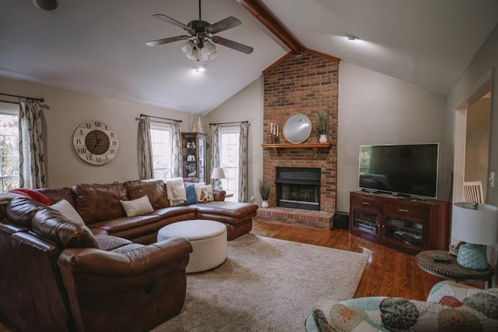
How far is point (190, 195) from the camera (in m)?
5.062
